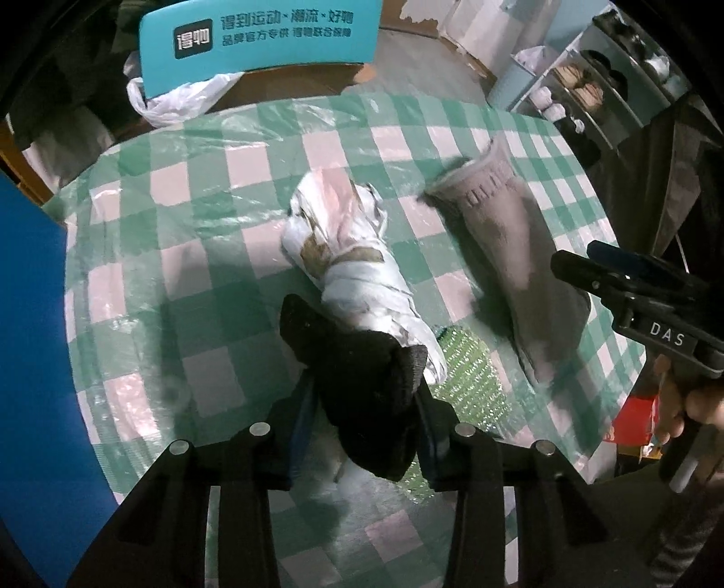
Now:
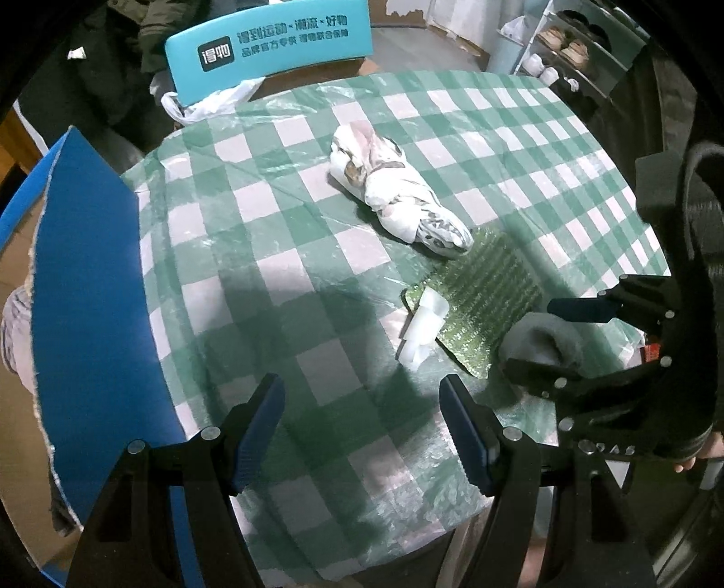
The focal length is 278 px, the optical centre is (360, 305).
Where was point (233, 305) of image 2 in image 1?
[159, 417]
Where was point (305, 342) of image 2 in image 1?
hidden
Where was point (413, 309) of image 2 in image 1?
hidden
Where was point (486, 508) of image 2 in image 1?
out of view
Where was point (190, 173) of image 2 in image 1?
[117, 214]
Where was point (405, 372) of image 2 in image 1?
[344, 495]
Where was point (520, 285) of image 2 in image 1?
[487, 405]
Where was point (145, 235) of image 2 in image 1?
[69, 290]
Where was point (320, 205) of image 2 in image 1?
[262, 285]
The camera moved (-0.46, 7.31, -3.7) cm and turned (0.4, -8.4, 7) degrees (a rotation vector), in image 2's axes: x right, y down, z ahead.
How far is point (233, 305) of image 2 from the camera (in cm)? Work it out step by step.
Same point in image 1: (159, 417)
Lens distortion: too large to triangulate
Depth ~ 16.7 cm
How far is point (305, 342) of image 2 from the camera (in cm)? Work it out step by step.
Same point in image 1: hidden, so can't triangulate
Depth ~ 17.2 cm
